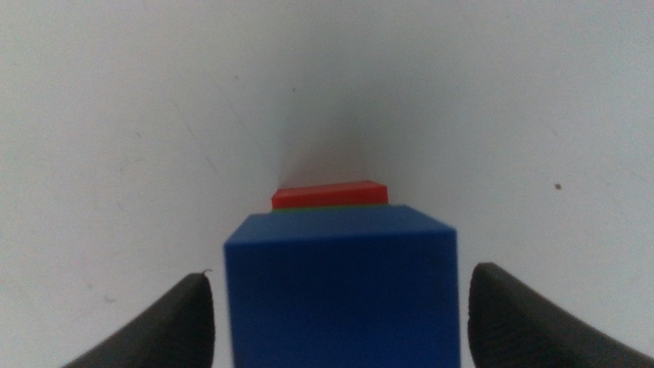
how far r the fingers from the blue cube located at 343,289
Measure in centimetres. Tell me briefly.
The distance from the fingertips to the blue cube located at 343,289 is 0.3cm.
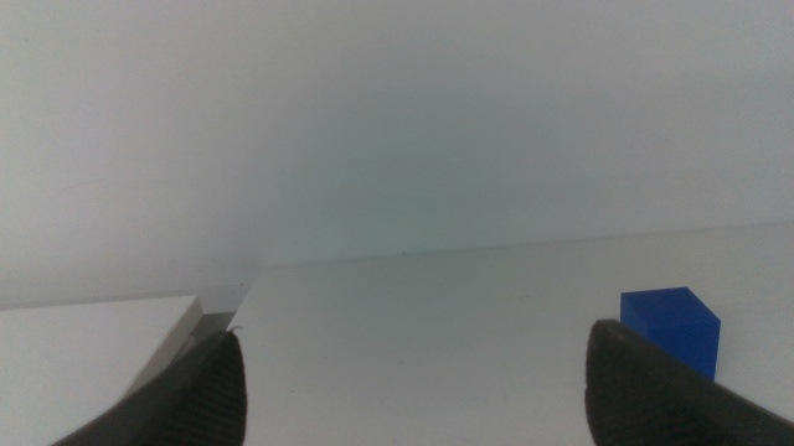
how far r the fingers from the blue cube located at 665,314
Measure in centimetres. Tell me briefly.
The distance from the fingertips to the blue cube located at 665,314 is 32.8cm.
